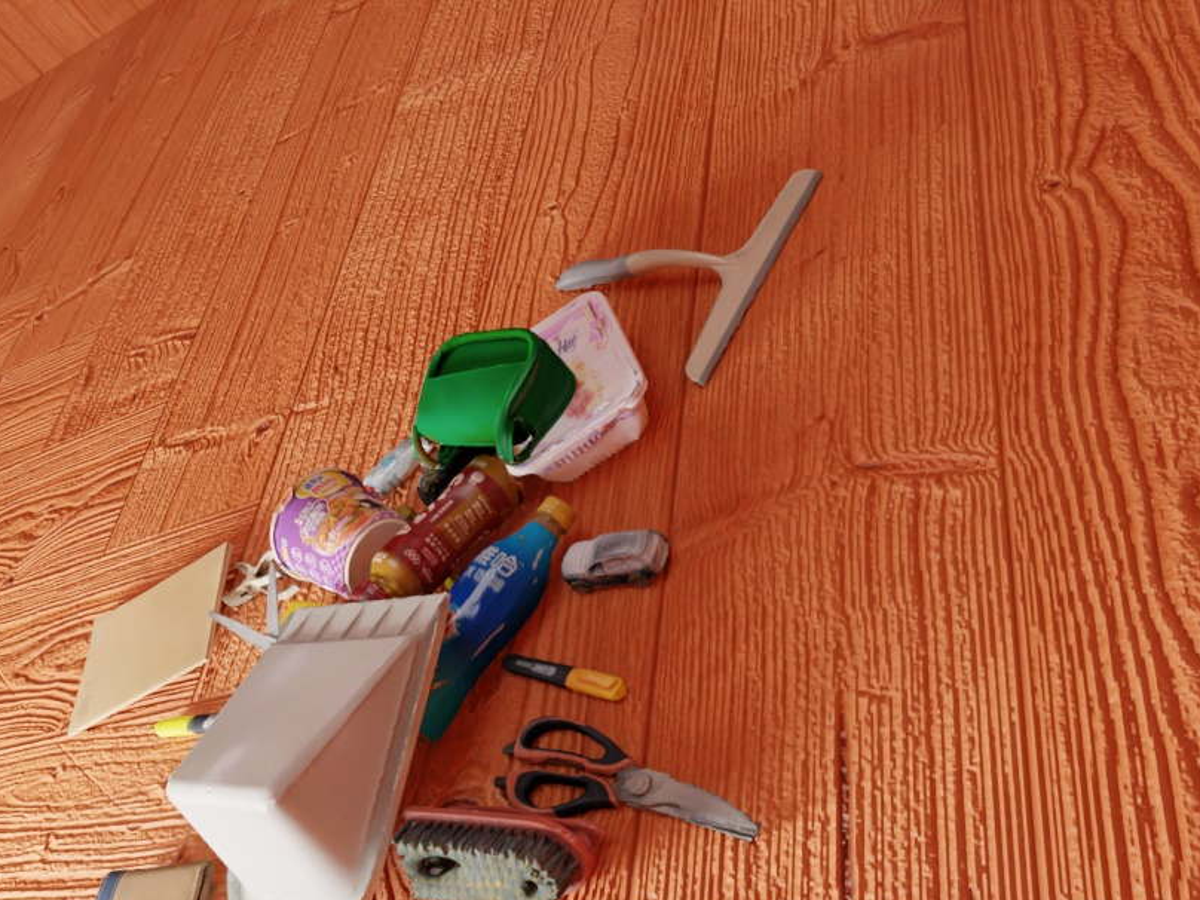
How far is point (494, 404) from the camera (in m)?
1.11
